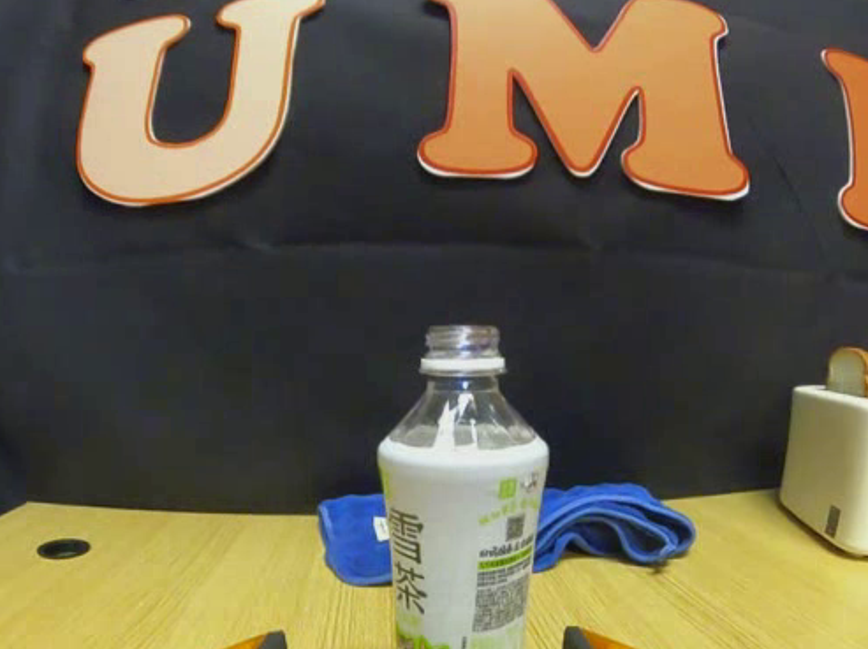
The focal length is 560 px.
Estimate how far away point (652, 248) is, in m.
0.51
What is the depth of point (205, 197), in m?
0.48
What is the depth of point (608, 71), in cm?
45.2
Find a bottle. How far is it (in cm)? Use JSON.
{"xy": [463, 451], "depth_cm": 15.5}
